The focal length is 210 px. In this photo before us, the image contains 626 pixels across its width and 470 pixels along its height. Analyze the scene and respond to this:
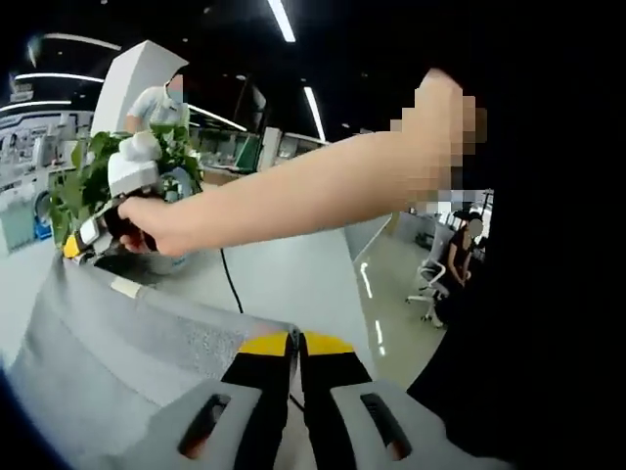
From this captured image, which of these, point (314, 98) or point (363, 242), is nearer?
point (363, 242)

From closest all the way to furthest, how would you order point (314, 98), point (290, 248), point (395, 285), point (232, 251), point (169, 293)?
point (169, 293) → point (232, 251) → point (290, 248) → point (395, 285) → point (314, 98)

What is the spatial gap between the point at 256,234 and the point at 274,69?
142.50 inches

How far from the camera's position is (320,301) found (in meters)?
0.424

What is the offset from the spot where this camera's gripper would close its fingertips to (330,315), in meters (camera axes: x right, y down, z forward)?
(0.055, 0.101, 0.260)

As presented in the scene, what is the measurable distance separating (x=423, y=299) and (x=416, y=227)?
11.353 ft

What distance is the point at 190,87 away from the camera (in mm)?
2836

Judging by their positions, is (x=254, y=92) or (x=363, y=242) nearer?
(x=363, y=242)

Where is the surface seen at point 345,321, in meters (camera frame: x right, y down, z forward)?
(0.083, 0.162, 0.376)

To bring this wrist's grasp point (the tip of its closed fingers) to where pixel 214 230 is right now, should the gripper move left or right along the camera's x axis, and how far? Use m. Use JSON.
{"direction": "left", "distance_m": 0.074}

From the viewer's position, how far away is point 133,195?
169mm

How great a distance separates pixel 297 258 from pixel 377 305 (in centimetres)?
168.0

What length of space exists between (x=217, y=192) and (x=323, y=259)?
498mm

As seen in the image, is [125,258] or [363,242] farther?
[363,242]

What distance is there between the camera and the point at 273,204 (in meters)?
0.165

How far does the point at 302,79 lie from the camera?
9.136 feet

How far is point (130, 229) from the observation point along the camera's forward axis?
181 millimetres

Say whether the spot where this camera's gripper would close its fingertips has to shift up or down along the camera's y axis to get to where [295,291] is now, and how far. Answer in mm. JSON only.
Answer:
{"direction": "down", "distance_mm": 63}

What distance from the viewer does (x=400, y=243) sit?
4528mm

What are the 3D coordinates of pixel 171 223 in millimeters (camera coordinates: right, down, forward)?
(-118, -13, 160)

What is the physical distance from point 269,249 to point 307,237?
228mm

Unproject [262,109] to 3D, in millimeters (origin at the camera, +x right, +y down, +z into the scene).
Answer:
(-355, -1126, 1538)

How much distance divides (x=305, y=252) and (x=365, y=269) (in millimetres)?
2269

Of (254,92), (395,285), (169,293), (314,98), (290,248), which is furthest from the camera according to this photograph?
(314,98)

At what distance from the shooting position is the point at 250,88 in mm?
1200

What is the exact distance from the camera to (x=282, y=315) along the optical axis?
0.349m

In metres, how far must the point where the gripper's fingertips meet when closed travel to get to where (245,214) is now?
0.092
